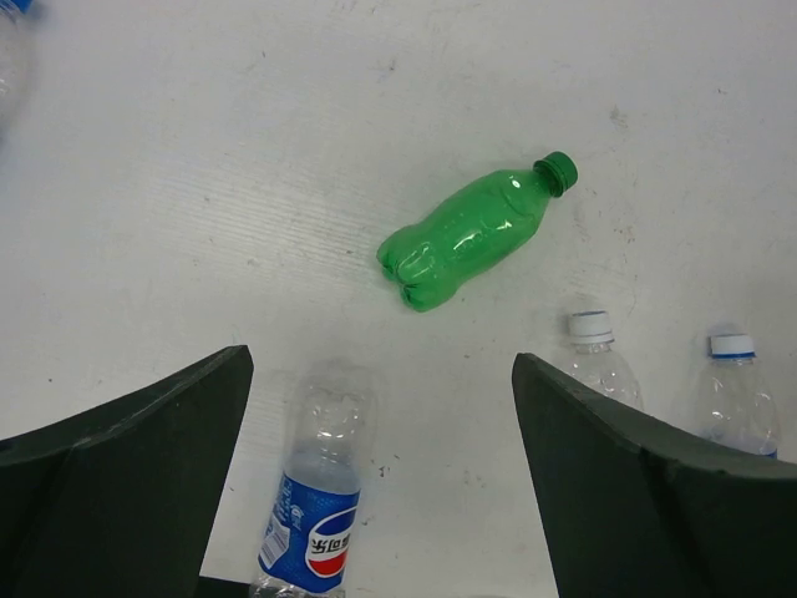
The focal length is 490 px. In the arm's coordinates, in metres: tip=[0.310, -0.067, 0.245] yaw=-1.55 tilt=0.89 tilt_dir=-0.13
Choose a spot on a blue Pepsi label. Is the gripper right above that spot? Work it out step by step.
Blue Pepsi label: at (308, 532)
Going straight down, the gripper lands at: (338, 323)
Offset right in the picture ≈ -0.023 m
Offset up in the picture ≈ -0.139 m
Picture right, in the arm's axes = (cos(yaw), sin(yaw)) = (cos(-1.55), sin(-1.55)) = (0.021, -1.000)
Picture up, in the arm's axes = (-sin(yaw), cos(yaw)) = (1.000, 0.021)
Move = offset right × picture right + offset up × picture up = -0.023 × (0.021, -1.000) + (-0.139) × (1.000, 0.021) = (-0.139, 0.020) m
New position = tip + move = (0.310, -0.067) + (-0.139, 0.020) = (0.171, -0.047) m
Length of the move = √((-0.139)² + 0.020²) = 0.140 m
Lined up (within 0.02 m)? 0.140 ≥ 0.02, so no
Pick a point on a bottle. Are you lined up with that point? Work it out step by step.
Bottle: at (491, 217)
Going straight down, the gripper lands at: (338, 323)
Offset right in the picture ≈ 0.100 m
Offset up in the picture ≈ 0.075 m
Picture right, in the arm's axes = (cos(yaw), sin(yaw)) = (cos(-1.55), sin(-1.55)) = (0.021, -1.000)
Picture up, in the arm's axes = (-sin(yaw), cos(yaw)) = (1.000, 0.021)
Move = offset right × picture right + offset up × picture up = 0.100 × (0.021, -1.000) + 0.075 × (1.000, 0.021) = (0.077, -0.098) m
New position = tip + move = (0.310, -0.067) + (0.077, -0.098) = (0.387, -0.165) m
Length of the move = √(0.077² + (-0.098)²) = 0.125 m
Lined up (within 0.02 m)? 0.125 ≥ 0.02, so no
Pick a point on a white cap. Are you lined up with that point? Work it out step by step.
White cap: at (590, 327)
Going straight down, the gripper lands at: (338, 323)
Offset right in the picture ≈ 0.191 m
Offset up in the picture ≈ -0.001 m
Picture right, in the arm's axes = (cos(yaw), sin(yaw)) = (cos(-1.55), sin(-1.55)) = (0.021, -1.000)
Picture up, in the arm's axes = (-sin(yaw), cos(yaw)) = (1.000, 0.021)
Move = offset right × picture right + offset up × picture up = 0.191 × (0.021, -1.000) + (-0.001) × (1.000, 0.021) = (0.003, -0.191) m
New position = tip + move = (0.310, -0.067) + (0.003, -0.191) = (0.313, -0.258) m
Length of the move = √(0.003² + (-0.191)²) = 0.191 m
Lined up (within 0.02 m)? 0.191 ≥ 0.02, so no
